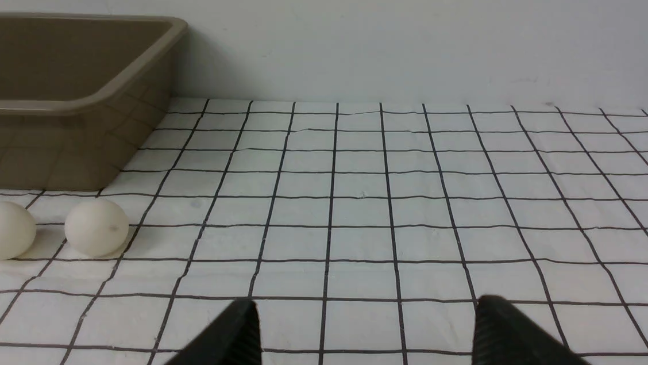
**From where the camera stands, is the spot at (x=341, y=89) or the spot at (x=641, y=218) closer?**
The closer one is the spot at (x=641, y=218).

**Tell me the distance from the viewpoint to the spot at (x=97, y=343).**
The camera is 30.7 centimeters from the spot at (x=97, y=343).

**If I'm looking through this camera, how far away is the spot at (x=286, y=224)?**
About 40.0 centimeters from the camera.

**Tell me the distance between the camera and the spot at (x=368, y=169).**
The camera is 46.5 centimeters from the spot at (x=368, y=169).

